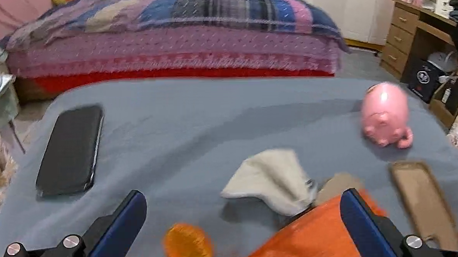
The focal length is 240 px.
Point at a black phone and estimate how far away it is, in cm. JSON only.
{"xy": [67, 168], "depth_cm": 21.8}
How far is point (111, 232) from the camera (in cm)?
7.3
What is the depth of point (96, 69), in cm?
108.9
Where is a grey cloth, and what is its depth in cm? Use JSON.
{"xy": [174, 142], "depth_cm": 27.4}
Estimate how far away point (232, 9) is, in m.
1.044
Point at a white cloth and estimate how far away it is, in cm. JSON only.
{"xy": [272, 175], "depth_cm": 23.4}
